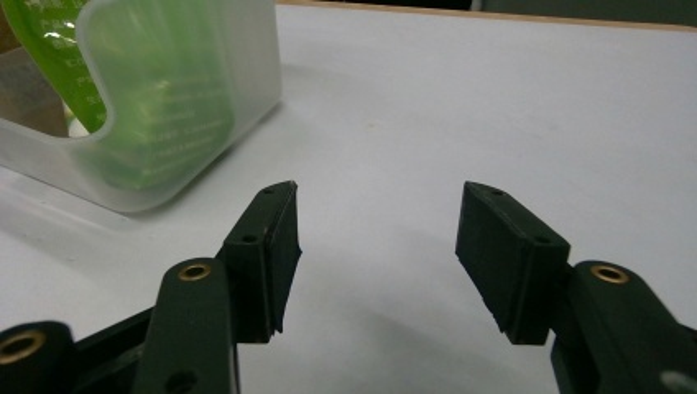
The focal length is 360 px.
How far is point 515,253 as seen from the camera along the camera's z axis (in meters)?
0.075

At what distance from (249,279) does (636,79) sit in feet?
0.943

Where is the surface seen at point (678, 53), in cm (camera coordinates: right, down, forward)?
(24.3, -10.6, 26.2)

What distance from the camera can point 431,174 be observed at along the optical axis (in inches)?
7.15

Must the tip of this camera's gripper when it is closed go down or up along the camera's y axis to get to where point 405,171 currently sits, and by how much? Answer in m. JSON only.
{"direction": "up", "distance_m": 0.020}

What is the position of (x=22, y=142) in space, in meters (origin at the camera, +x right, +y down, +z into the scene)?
(-0.141, -0.024, 0.154)

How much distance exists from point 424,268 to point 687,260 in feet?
0.332

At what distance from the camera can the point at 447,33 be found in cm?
31.4

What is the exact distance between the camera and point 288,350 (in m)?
0.121

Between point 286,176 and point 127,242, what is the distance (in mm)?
79

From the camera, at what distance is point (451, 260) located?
14.4 cm

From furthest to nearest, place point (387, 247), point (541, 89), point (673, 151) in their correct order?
point (541, 89) > point (673, 151) > point (387, 247)

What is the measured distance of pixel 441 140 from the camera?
20.2 cm

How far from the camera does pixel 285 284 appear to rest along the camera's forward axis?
0.086m

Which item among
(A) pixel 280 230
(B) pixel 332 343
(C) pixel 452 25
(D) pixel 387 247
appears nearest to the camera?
(A) pixel 280 230

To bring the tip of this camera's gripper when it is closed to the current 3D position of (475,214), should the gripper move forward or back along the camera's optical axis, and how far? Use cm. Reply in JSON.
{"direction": "back", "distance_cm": 1.9}

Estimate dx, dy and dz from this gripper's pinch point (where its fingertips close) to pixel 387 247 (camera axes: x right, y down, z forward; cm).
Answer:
(0.8, 1.5, 3.8)

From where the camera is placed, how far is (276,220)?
0.267 feet

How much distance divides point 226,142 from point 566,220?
0.563 feet

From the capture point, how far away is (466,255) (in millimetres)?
99

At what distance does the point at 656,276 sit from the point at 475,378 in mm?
84

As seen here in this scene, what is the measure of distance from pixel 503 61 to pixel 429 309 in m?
0.218

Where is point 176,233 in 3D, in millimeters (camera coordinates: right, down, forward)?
(-78, 17, 163)

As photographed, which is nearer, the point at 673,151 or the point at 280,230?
the point at 280,230

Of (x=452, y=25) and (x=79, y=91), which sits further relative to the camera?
(x=452, y=25)

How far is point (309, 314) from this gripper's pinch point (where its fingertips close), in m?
0.047

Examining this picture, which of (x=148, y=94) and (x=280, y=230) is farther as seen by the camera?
(x=148, y=94)
